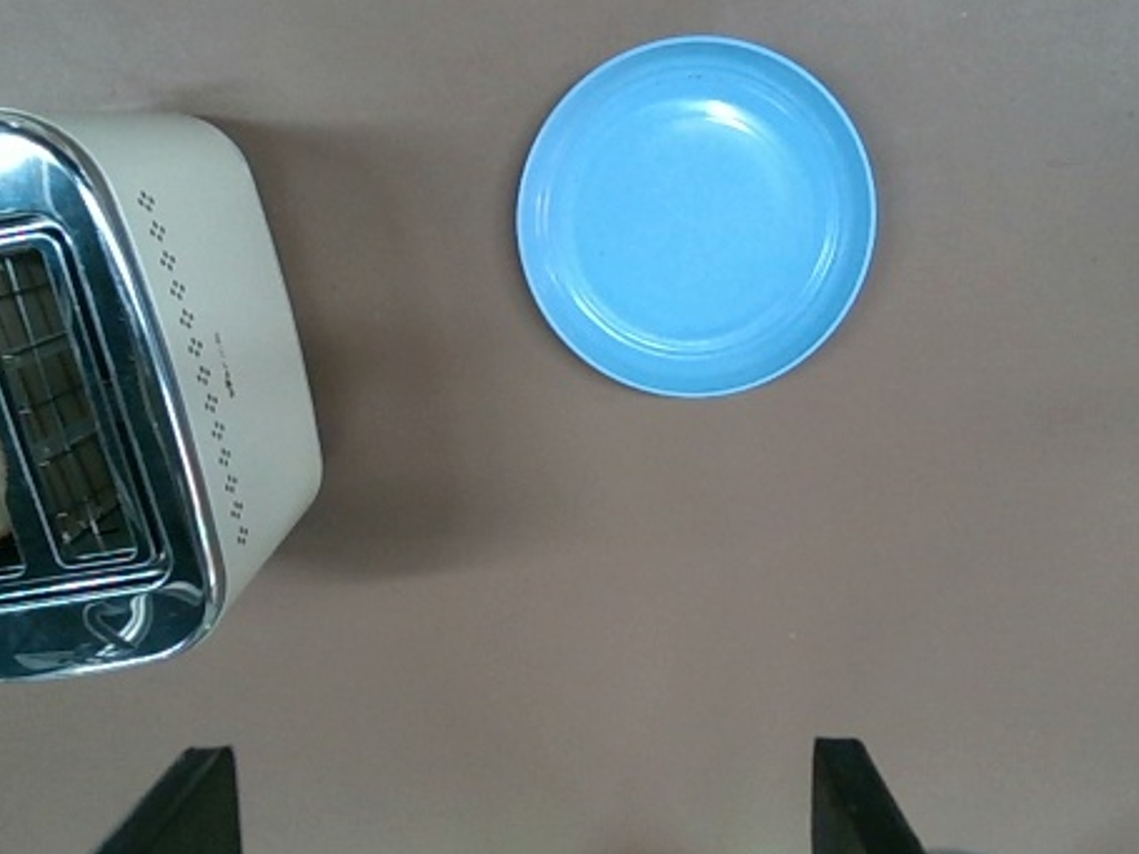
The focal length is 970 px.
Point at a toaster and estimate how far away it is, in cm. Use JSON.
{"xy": [88, 249], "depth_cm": 38.7}
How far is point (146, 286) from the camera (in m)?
0.40
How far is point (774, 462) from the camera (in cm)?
59.8
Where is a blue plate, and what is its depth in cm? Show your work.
Location: (699, 184)
Edges: (697, 38), (697, 396)
Span in the image = 396 − 38 = 358 px
Actual span ≈ 19.8 cm
Depth = focal length × actual span / span in the image = 970 × 19.8 / 358 = 53.6 cm
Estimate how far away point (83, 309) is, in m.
0.40
